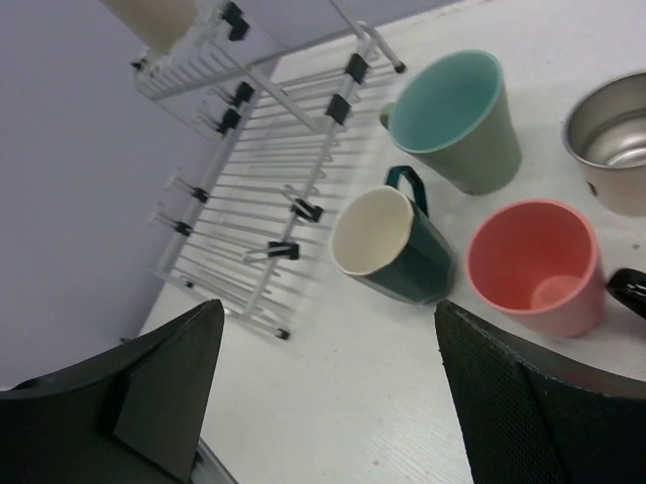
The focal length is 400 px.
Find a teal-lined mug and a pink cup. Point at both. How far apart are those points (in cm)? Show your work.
Teal-lined mug: pixel (416, 267), depth ≈ 32.7 cm
Pink cup: pixel (535, 269), depth ≈ 31.7 cm
Difference across the image ≈ 9.4 cm
Depth difference = 32.7 − 31.7 = 1.0 cm
Straight-line distance = √(difference across the image² + depth difference²) = √(9.4² + 1.0²) = 9.5 cm
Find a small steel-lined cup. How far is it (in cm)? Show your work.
Location: (604, 135)
Edges: (604, 85), (604, 206)
Size in the image = 206 − 85 = 121 px
True size ≈ 9.2 cm
Depth = focal length × true size ÷ size in the image = 400 × 9.2 ÷ 121 = 30.4 cm
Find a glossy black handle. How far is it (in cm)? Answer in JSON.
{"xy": [627, 284], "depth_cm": 24.3}
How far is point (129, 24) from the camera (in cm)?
49.3
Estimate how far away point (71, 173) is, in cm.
68.5
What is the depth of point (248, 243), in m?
0.65
